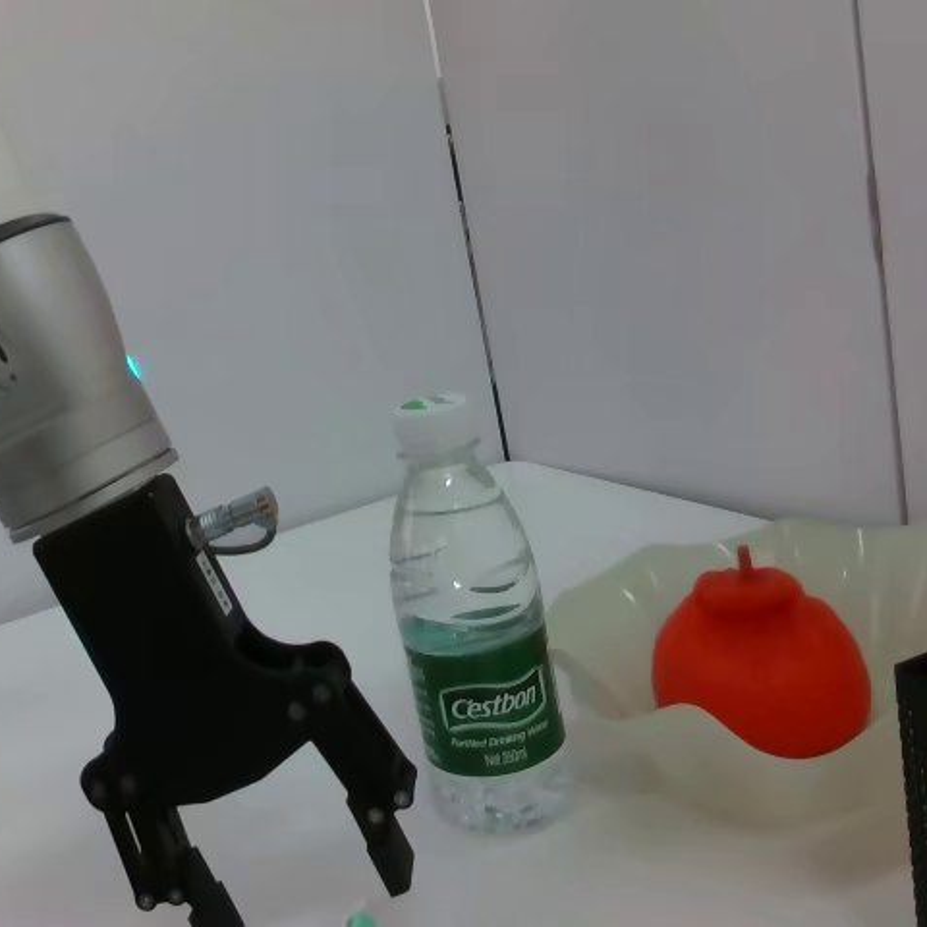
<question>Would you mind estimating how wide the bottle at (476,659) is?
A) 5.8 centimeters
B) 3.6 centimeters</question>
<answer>A</answer>
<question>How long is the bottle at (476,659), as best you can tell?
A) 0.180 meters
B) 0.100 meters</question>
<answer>A</answer>
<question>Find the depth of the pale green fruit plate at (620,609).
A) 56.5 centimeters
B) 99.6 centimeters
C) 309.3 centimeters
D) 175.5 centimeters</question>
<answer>A</answer>
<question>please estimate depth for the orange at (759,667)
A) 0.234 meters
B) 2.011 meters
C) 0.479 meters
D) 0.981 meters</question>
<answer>C</answer>
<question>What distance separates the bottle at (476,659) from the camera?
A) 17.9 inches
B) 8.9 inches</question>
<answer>A</answer>
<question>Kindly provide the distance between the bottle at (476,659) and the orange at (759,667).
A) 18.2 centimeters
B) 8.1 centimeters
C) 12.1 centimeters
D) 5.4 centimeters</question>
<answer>C</answer>
